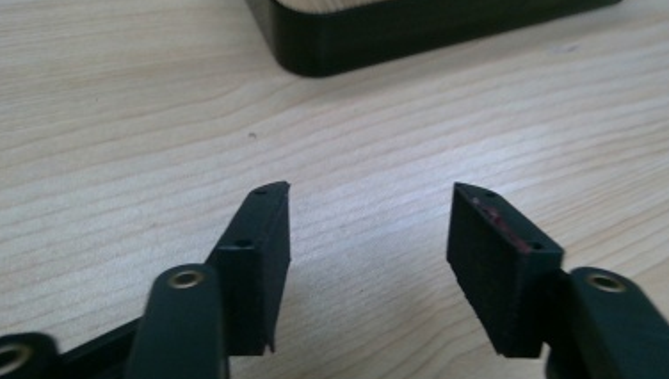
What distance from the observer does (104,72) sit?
0.496 ft

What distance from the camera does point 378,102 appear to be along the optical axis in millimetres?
154

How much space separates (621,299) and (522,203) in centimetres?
7.9

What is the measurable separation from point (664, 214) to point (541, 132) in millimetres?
51

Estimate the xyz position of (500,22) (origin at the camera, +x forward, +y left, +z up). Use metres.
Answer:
(0.174, -0.075, 0.076)

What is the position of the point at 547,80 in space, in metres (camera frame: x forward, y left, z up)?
(0.169, -0.093, 0.048)

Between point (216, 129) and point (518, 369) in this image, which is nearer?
point (518, 369)

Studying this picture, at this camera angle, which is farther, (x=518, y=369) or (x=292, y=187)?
(x=292, y=187)

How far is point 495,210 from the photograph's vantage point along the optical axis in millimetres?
82

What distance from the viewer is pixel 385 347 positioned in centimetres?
10.8

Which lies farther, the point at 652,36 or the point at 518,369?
the point at 652,36

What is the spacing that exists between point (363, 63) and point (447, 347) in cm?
11.2

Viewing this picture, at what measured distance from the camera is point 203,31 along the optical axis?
0.167m

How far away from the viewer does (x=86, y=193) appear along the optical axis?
12.5 cm

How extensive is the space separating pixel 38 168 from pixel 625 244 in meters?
0.201

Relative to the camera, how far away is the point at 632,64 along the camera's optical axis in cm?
17.9

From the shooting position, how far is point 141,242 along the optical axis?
118 millimetres

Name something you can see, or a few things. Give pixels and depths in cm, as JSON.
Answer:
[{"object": "tray", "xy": [356, 40], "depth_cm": 14.8}]
